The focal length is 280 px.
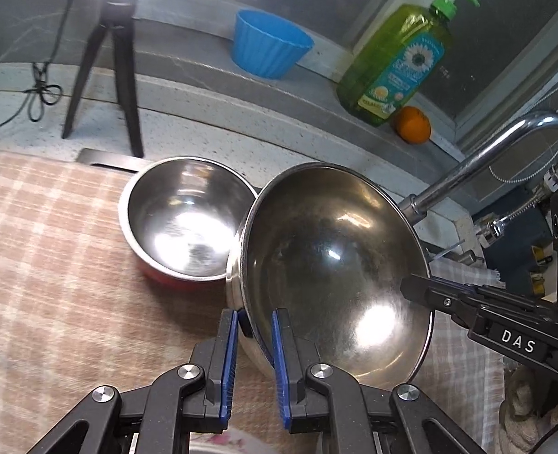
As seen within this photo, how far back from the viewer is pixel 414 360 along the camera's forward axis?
0.489ft

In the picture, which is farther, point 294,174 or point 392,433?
point 294,174

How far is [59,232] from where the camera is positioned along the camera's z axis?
186mm

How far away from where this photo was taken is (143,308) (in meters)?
0.19

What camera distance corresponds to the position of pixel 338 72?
42.6 cm

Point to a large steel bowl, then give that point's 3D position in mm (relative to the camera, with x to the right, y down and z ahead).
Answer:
[334,270], at (38, 29, 189)

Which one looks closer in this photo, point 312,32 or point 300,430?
point 300,430

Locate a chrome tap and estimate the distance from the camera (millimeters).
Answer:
[490,155], 234 millimeters

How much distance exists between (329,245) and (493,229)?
14.15 inches

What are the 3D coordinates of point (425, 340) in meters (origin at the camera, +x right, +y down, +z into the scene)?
(0.098, 0.072, 0.156)

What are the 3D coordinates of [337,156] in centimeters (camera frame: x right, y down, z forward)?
(9.3, -11.2, 43.1)

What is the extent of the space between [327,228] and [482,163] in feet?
0.69

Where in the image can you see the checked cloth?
(9, 261)

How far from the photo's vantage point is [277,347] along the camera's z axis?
9.2 cm

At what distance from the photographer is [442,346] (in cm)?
33.5

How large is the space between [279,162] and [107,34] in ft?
0.92

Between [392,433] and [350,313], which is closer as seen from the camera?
[392,433]

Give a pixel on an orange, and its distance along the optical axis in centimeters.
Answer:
[412,123], 41.8 centimeters

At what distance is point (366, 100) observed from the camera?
36.9 cm

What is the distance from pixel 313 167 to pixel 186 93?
25.3cm

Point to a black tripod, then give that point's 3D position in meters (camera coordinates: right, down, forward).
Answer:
[120, 68], at (-0.144, -0.153, 0.203)

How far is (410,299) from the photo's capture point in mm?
177
